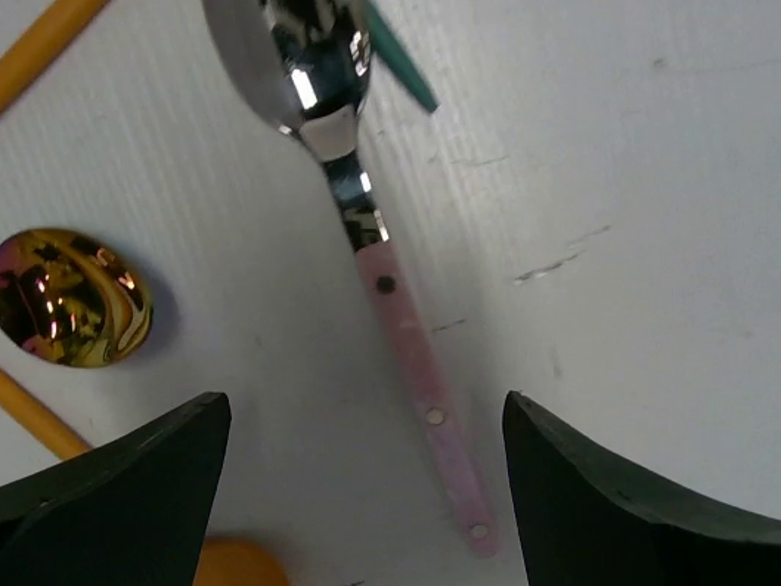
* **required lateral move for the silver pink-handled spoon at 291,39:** left
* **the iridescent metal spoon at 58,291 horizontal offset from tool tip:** left by 87 mm
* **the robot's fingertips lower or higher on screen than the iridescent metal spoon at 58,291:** lower
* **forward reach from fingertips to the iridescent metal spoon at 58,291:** 31 mm
